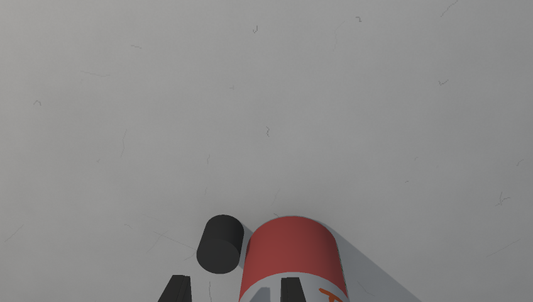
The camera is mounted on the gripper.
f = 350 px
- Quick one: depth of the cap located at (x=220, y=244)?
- Roughly 18.1 cm.
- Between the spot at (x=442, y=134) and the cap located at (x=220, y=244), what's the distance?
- Roughly 12.5 cm.
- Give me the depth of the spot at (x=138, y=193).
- Roughly 19.8 cm.
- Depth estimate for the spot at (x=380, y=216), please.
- Roughly 19.6 cm.
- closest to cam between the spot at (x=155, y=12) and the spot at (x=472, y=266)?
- The spot at (x=155, y=12).
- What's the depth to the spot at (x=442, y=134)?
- Roughly 17.7 cm.
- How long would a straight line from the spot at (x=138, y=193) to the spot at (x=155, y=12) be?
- Roughly 9.7 cm.
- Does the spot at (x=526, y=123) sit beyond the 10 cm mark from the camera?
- Yes.
